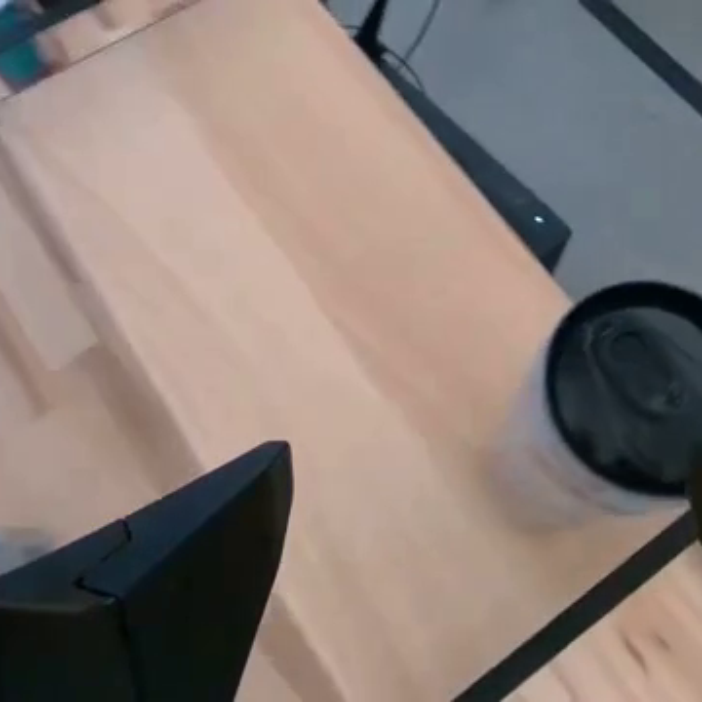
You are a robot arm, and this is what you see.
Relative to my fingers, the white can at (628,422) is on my right.
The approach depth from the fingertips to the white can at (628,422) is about 4.0 centimetres.
